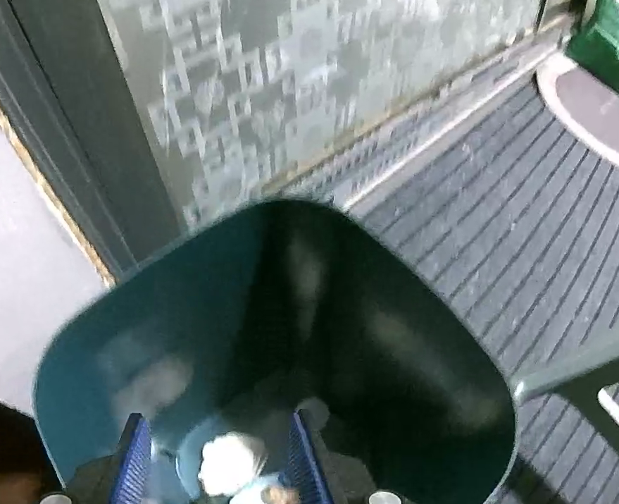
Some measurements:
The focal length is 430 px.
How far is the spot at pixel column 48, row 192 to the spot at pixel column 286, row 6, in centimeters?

Around 22.8 cm.

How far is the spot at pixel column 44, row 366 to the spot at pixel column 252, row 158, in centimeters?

Around 27.2 cm.

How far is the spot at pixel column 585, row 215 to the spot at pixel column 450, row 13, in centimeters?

Around 42.5 cm.

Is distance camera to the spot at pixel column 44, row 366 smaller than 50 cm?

yes

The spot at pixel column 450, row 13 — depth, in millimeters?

494 mm.

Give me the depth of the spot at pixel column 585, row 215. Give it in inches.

Roughly 26.4 in from the viewpoint.

